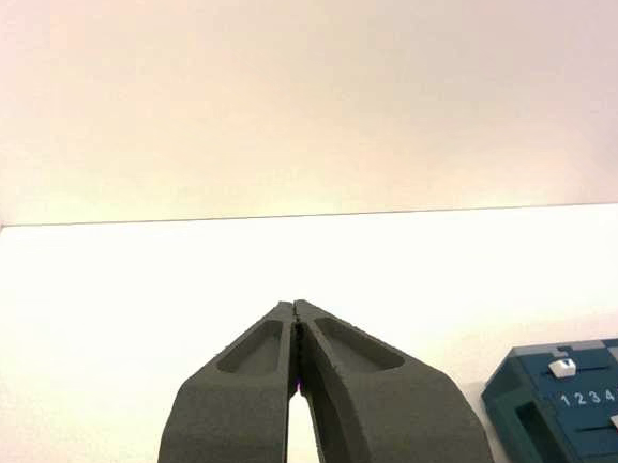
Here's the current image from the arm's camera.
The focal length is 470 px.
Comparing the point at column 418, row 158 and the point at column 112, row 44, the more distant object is the point at column 418, row 158.
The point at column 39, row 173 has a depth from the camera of 58.9cm.
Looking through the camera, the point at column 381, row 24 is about 55.7cm away.
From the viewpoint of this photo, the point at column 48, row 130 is 55.5cm away.
